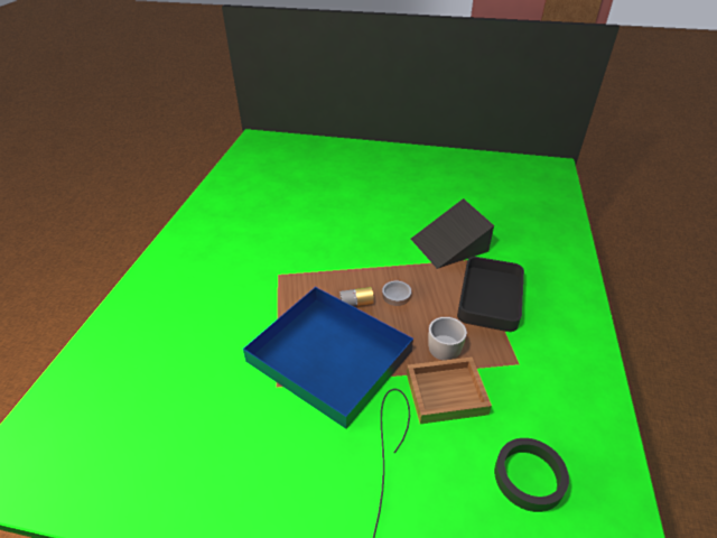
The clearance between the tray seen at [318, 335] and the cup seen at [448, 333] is 3 cm.
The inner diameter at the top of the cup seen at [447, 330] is 6 cm.
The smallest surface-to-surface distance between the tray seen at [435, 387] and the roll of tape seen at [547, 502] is 6 cm.
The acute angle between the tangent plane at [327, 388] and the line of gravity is 90 deg.
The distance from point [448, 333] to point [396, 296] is 14 cm.
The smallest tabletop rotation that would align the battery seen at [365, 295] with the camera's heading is 79 deg.
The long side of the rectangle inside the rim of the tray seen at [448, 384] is 10 cm.
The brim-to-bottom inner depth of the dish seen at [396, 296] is 1 cm.
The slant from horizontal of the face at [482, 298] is 0 deg.
